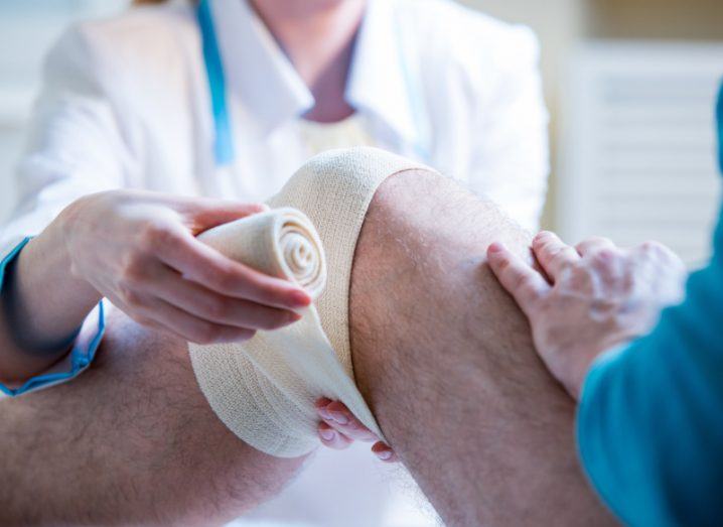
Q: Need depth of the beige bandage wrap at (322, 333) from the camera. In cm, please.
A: 74.9 cm.
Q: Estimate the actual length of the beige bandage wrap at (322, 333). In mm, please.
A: 170 mm.
